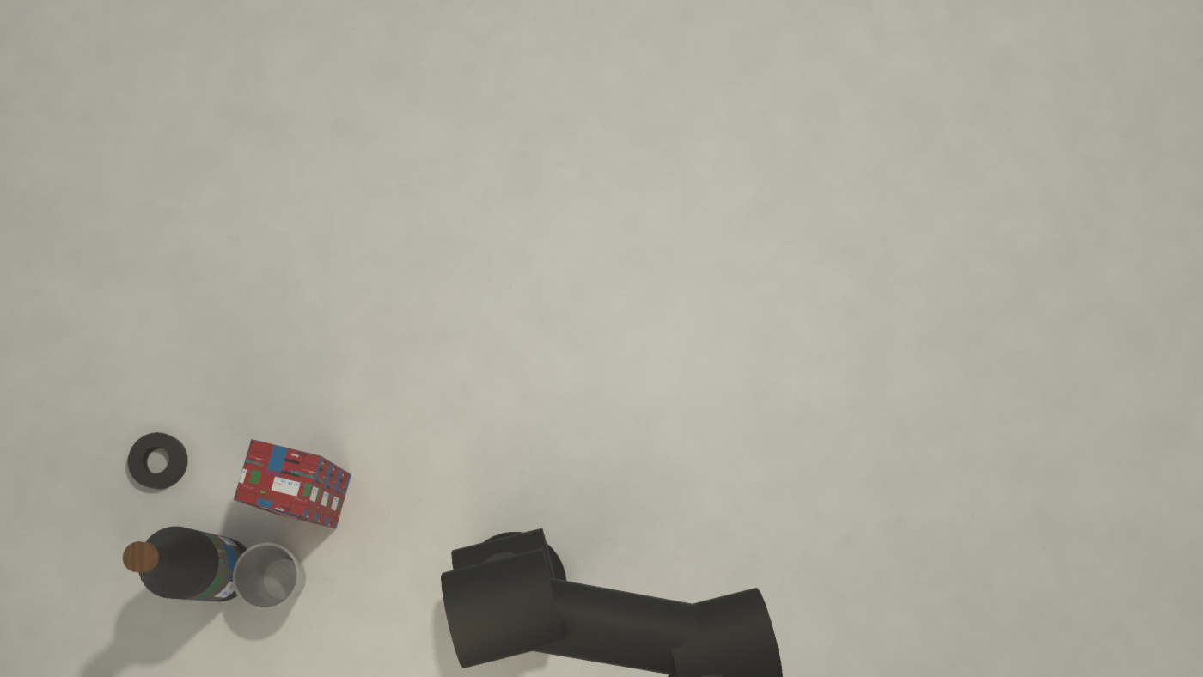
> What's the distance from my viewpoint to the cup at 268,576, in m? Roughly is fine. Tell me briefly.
1.6 meters, roughly.
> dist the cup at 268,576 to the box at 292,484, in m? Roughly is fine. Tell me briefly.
My estimate is 0.2 meters.
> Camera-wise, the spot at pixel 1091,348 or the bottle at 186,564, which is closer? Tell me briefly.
the bottle at 186,564
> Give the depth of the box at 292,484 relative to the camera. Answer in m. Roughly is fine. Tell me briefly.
Its depth is about 1.5 meters.
